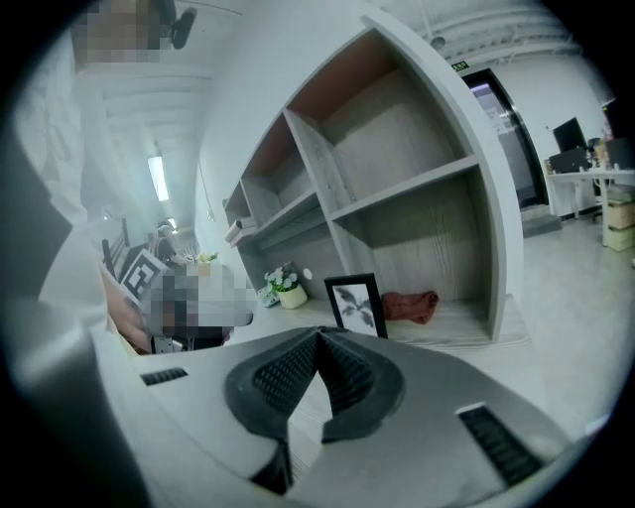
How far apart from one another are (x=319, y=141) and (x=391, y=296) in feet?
1.419

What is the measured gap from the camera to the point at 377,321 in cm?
26.1

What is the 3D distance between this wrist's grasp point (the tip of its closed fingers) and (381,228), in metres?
0.320

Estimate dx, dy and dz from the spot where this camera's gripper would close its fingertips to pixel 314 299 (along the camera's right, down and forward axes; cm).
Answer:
(-0.6, 15.8, 52.2)

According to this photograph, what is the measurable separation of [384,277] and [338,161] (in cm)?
33.6

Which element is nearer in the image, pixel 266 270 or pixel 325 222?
pixel 325 222

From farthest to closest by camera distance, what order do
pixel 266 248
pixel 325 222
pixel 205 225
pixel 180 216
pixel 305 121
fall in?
pixel 180 216 > pixel 205 225 > pixel 266 248 > pixel 325 222 > pixel 305 121

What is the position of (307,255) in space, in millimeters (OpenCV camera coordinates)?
(-39, 19, 581)

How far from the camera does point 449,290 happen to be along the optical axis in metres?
0.278

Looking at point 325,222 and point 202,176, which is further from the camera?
point 202,176

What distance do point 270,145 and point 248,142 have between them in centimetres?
40.6

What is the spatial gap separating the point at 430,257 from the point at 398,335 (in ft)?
0.621

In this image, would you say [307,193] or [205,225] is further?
[205,225]

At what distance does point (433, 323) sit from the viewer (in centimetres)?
24.9

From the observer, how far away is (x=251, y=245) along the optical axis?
0.787 m

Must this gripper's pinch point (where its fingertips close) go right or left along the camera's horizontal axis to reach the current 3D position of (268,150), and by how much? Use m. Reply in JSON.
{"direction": "left", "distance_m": 0.143}

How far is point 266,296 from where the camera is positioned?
0.692 meters

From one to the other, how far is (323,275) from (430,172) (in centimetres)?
46.4

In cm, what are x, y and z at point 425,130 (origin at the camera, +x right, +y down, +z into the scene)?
(21.7, -24.2, 21.1)

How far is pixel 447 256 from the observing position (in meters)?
0.267

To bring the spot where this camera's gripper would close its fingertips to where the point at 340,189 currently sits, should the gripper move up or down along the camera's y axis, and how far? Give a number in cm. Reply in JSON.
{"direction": "up", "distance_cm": 19.9}

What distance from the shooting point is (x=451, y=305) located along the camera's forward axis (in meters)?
0.266

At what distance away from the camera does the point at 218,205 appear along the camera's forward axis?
1.225 m

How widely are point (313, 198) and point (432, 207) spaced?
0.871 ft

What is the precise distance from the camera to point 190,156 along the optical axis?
5.908 feet

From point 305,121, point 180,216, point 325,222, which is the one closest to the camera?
point 305,121

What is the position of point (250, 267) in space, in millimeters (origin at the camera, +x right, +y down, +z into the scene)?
(-360, 90, 763)
